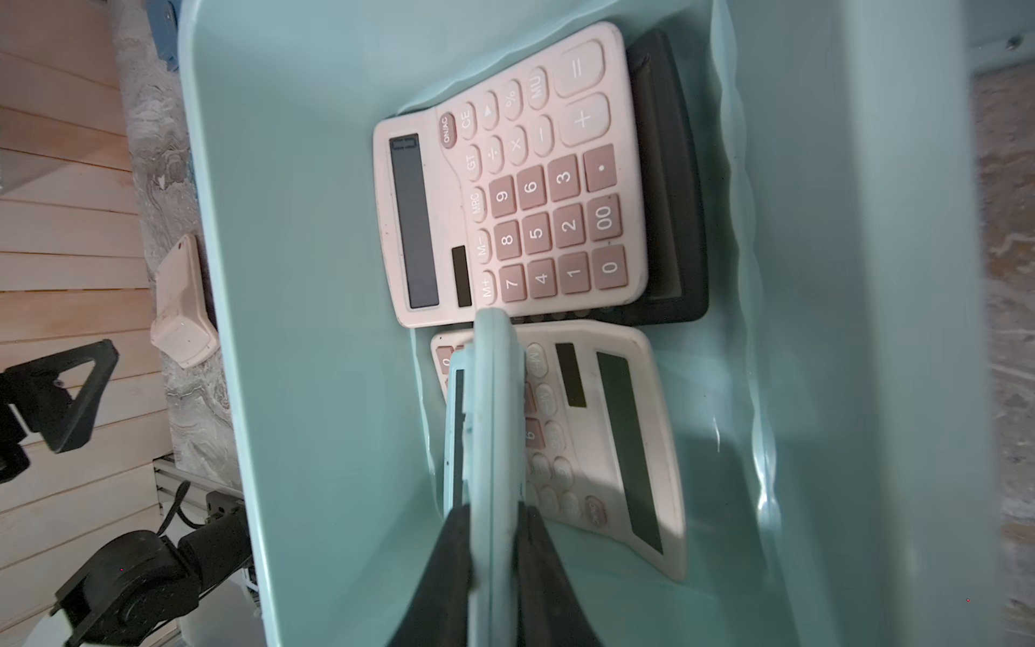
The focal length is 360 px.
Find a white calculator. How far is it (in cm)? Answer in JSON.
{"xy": [611, 448], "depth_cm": 16.7}
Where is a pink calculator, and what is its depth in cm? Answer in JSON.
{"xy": [504, 185], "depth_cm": 18.9}
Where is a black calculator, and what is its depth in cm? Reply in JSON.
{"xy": [671, 167], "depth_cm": 15.8}
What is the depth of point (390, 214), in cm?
22.0
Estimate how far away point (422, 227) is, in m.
0.215
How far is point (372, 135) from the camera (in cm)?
22.0
